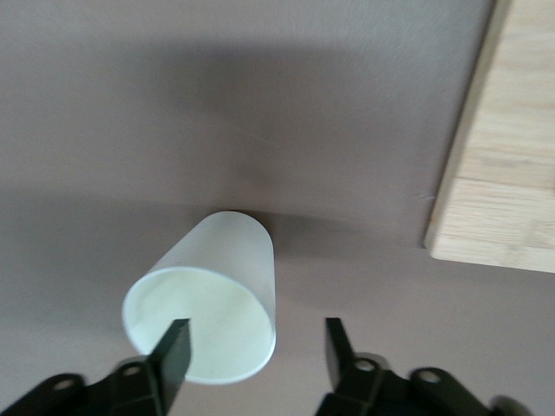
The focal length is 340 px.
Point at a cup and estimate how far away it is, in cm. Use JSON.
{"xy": [230, 340], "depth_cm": 18.6}
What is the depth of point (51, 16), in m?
0.18
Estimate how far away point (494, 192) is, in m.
0.19
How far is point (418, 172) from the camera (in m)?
0.20
